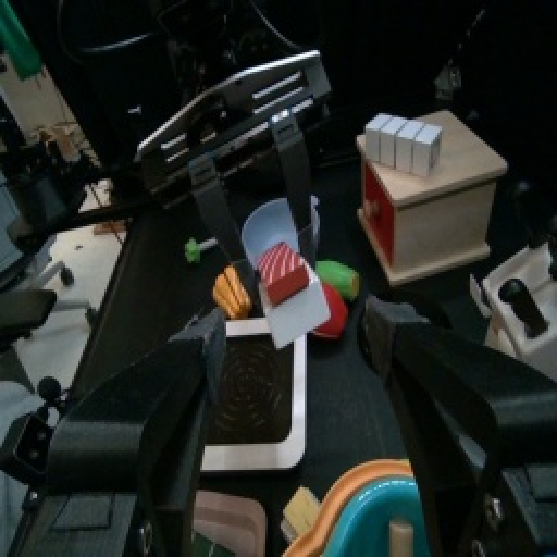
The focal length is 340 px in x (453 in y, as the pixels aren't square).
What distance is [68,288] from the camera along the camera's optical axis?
2.013 metres

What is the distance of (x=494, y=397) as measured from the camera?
0.075m

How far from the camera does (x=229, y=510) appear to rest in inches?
13.18

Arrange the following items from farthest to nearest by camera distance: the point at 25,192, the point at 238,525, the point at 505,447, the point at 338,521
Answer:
the point at 25,192, the point at 238,525, the point at 338,521, the point at 505,447

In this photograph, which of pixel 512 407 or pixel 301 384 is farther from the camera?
pixel 301 384

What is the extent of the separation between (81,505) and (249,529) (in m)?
0.296

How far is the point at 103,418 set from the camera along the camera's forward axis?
0.075 m

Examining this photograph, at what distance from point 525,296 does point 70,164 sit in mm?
935

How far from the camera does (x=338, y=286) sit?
0.461 meters

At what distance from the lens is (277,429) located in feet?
1.166

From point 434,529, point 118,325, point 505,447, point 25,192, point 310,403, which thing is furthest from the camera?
point 25,192

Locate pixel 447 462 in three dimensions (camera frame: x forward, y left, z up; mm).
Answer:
(104, -51, -43)

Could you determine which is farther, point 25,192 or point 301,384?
point 25,192

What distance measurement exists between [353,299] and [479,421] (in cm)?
40.1

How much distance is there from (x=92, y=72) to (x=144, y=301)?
583 millimetres

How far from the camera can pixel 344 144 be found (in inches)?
30.09

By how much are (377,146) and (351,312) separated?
0.174 meters

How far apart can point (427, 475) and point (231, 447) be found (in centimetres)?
28.5

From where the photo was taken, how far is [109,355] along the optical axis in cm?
50.8

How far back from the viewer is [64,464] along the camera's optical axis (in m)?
0.070

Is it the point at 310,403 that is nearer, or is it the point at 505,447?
the point at 505,447

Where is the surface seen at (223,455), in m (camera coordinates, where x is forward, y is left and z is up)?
(0.353, 0.059, -0.140)

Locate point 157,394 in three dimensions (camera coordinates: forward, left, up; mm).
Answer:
(84, 30, -22)
